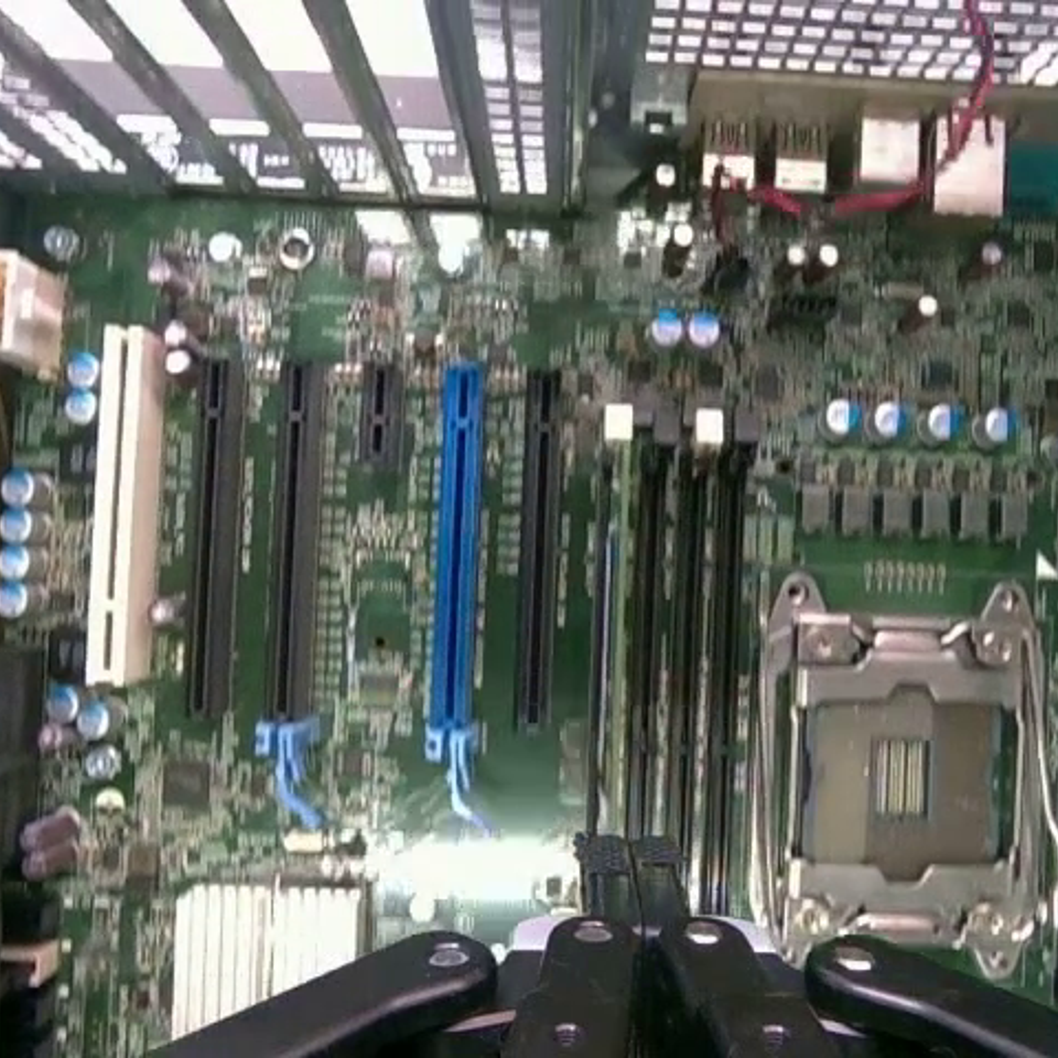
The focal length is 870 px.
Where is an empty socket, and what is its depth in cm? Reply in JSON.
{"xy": [909, 772], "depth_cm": 22.3}
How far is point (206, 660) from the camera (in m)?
0.213
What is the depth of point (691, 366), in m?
0.227
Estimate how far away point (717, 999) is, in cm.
8.4
